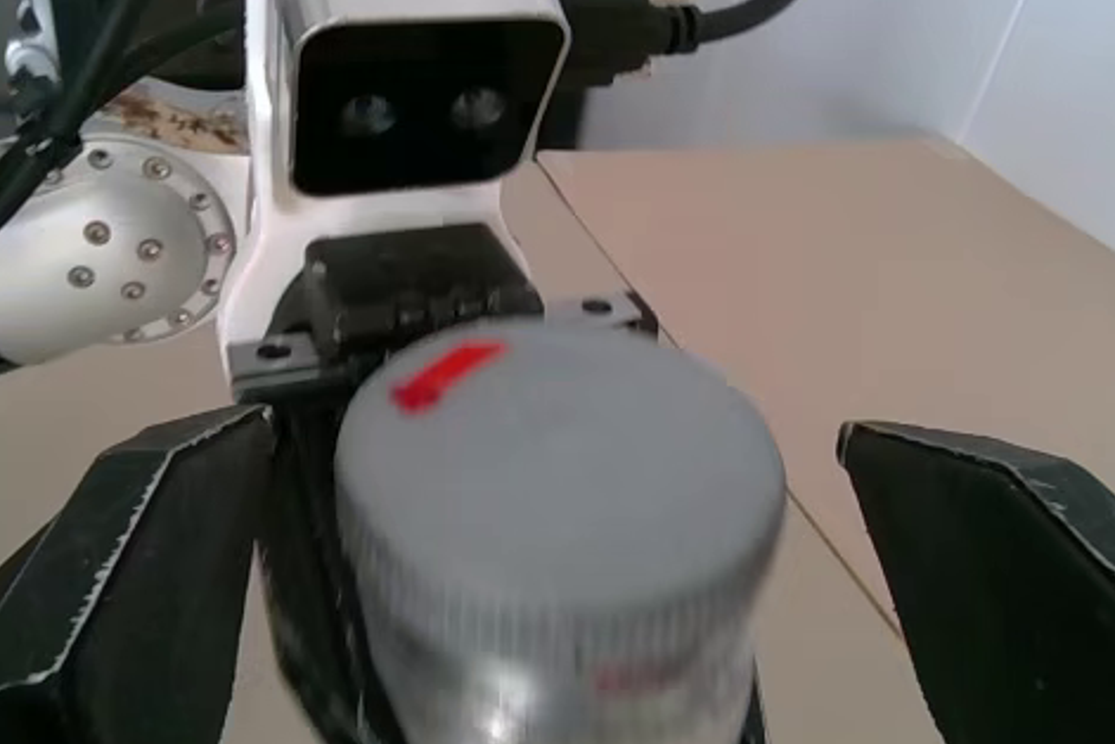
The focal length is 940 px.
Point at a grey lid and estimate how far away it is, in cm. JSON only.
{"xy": [581, 503], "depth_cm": 9.5}
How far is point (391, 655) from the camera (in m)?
0.099
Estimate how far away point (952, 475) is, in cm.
8.3
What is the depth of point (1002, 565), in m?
0.076
